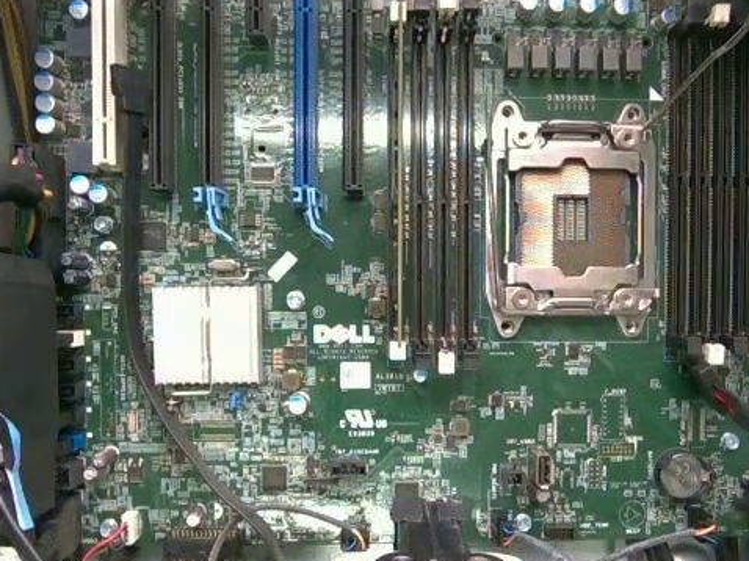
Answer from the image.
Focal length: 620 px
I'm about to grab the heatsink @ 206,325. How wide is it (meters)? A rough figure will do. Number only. 0.04
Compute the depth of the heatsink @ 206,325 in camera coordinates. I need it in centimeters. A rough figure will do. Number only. 26
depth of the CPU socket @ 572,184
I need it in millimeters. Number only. 270
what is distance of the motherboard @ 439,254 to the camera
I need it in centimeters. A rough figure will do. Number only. 27
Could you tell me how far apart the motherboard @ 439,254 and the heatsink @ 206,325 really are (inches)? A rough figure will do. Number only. 4
